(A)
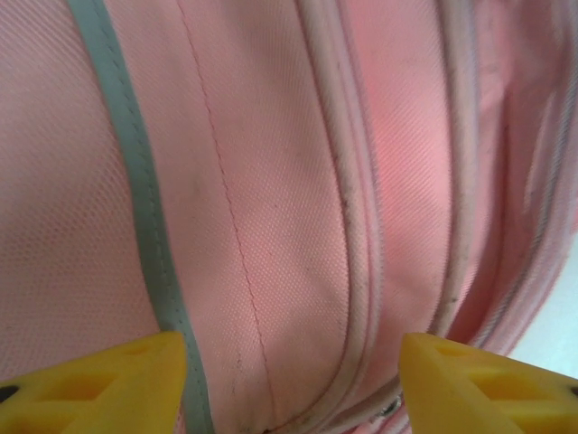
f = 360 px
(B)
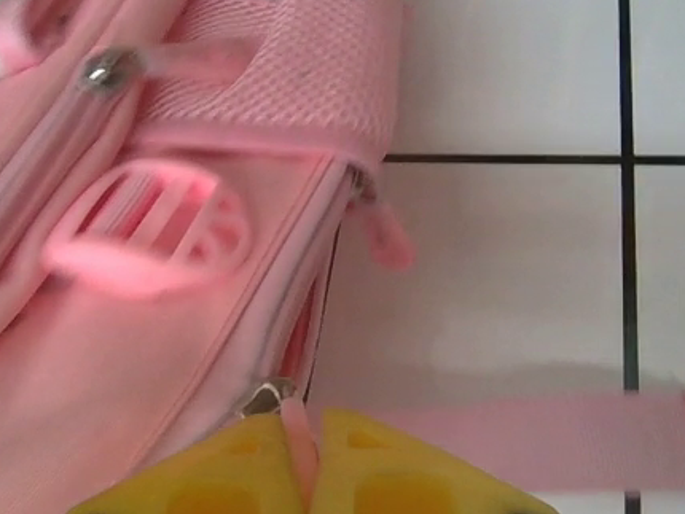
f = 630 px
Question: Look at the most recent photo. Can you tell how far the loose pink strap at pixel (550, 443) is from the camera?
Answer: Around 18.8 cm.

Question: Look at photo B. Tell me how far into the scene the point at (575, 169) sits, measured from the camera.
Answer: Around 22.3 cm.

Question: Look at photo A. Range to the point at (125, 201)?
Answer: Around 8.8 cm.

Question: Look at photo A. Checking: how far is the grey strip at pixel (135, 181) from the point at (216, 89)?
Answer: Around 3.1 cm.

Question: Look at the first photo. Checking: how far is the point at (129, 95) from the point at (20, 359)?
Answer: Around 7.2 cm.

